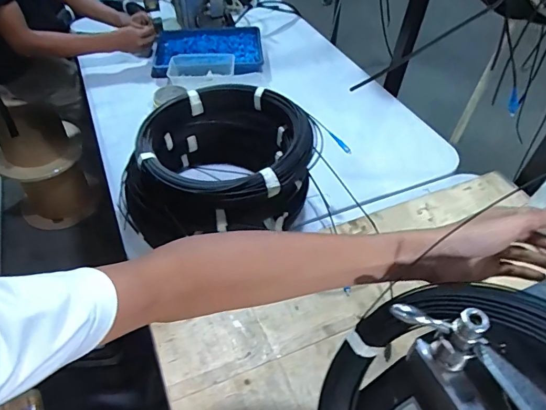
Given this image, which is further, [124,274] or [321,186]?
[321,186]

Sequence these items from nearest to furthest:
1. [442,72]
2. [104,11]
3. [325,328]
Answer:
[325,328] → [104,11] → [442,72]

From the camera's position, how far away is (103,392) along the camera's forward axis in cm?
116.0

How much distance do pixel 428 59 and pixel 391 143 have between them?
88.1cm

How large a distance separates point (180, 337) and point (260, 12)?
48.88 inches

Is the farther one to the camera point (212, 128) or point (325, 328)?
point (212, 128)

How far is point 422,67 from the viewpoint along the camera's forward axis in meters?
1.712

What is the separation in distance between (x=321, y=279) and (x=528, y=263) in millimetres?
245

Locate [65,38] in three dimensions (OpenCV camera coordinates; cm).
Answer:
(-57.1, -45.8, 110.5)

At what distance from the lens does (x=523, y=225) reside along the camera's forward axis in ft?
1.361

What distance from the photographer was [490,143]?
1.082 metres

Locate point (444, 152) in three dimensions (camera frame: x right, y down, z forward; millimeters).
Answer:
(383, -118, 956)

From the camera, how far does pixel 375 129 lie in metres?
1.057

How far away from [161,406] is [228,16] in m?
1.278

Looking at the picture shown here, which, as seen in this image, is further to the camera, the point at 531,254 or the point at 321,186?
the point at 321,186

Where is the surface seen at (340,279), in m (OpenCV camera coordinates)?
(0.066, 0.073, 0.411)

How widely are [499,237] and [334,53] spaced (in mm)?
992

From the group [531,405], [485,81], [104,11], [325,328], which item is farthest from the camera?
[104,11]

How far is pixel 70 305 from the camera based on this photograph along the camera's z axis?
270 millimetres

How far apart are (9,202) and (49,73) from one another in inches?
41.47

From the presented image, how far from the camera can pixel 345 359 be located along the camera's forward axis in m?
0.434

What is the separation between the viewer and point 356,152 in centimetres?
98.3

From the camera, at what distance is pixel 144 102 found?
116.0 centimetres
